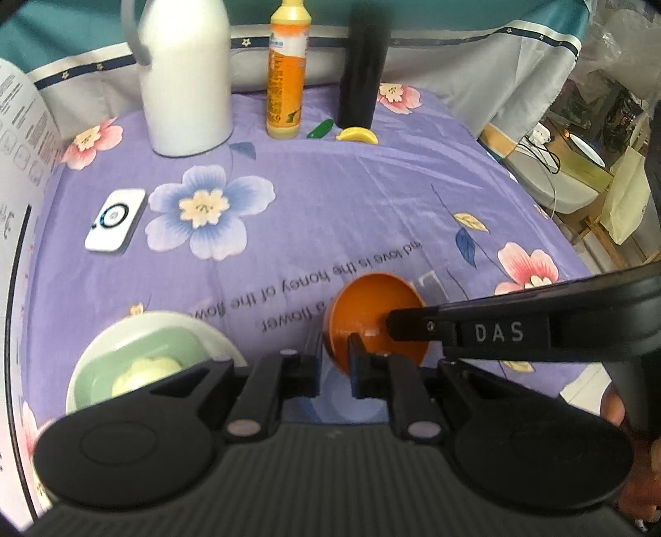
Q: Say the depth of the point at (300,33). Give it in cm. Round it. Say it as you would aloud.
A: Thirty-two centimetres.
Q: Say the depth of the point at (333,495). Give it in cm. Round it. Say it as you would aloud.
A: Four centimetres.
Q: Say the depth of the point at (492,56). Give it in cm. Round it. Say it as you would aloud.
A: Fifty-five centimetres.
Q: Say the depth of the point at (395,58). Give it in cm. Round it. Say it as you would aloud.
A: Fifty-one centimetres.
Q: Say the depth of the point at (395,500). Give it in cm. Round it. Say it as you would aloud.
A: Four centimetres.
Q: Say the depth of the point at (493,293). Give it in cm. Round it. Say it as you would aloud.
A: Thirty-three centimetres.
Q: Compute the depth of the point at (535,264) in camera coordinates. Give it in cm. Round it. Say it as you would aloud.
A: Thirty-seven centimetres.
